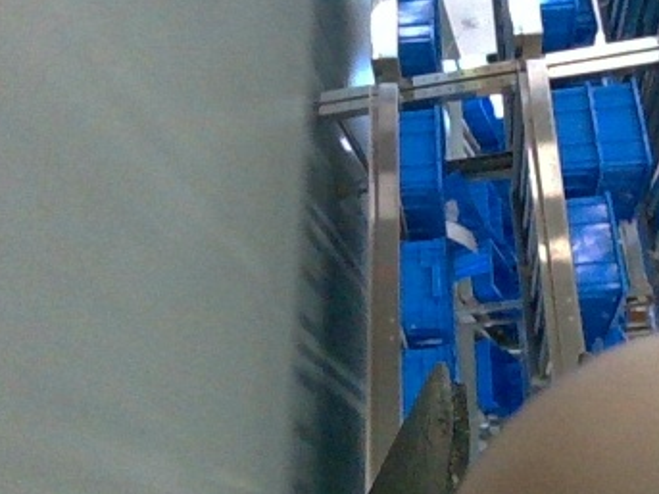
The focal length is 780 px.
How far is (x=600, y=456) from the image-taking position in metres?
0.08

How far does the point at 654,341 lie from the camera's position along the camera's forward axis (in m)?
0.09

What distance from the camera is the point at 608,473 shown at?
75 mm

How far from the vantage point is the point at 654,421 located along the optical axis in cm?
7.6
